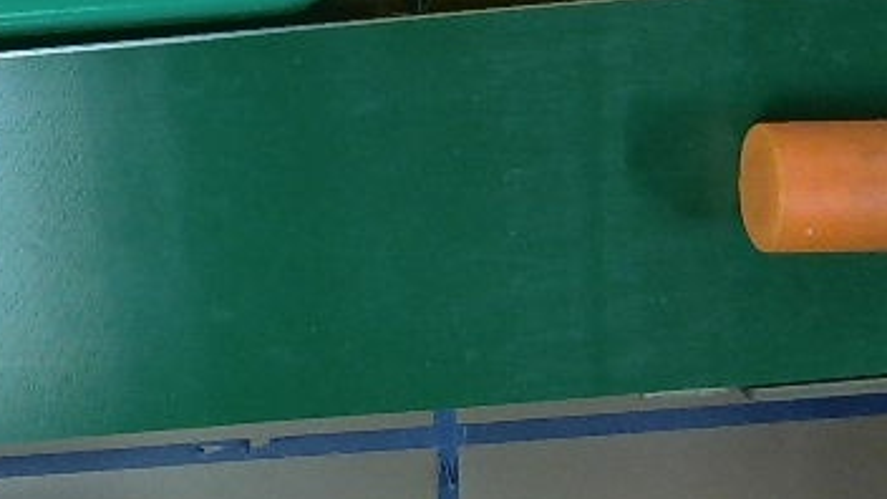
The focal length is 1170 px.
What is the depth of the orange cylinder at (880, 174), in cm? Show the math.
Real size ≈ 4.5 cm
Edges: (880, 122), (880, 250)
Size in pixels = 250 − 122 = 128 px
Depth = focal length × real size / size in pixels = 1170 × 4.5 / 128 = 41.1 cm
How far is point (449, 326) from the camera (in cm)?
44.1
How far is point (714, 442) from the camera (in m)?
0.519
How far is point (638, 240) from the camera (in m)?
0.436
